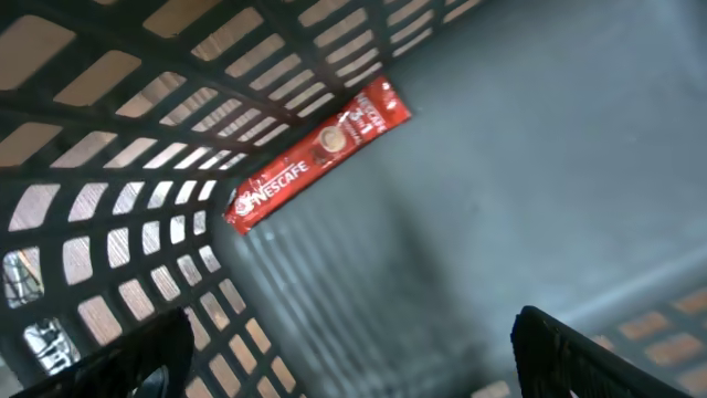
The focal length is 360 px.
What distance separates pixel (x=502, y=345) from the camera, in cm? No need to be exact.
26 cm
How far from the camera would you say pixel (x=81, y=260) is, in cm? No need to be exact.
17 cm
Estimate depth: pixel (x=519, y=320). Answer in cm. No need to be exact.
9 cm
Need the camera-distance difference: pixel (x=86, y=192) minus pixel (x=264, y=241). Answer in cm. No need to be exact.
-12 cm
